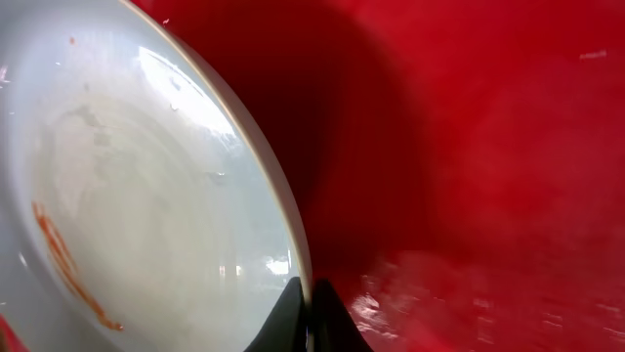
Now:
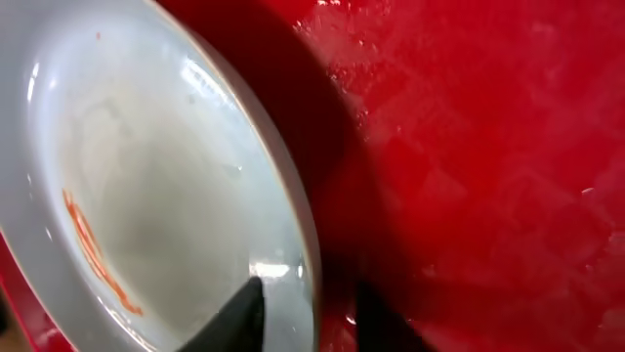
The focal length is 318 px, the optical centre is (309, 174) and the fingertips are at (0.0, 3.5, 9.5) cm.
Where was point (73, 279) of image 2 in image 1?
[50, 300]
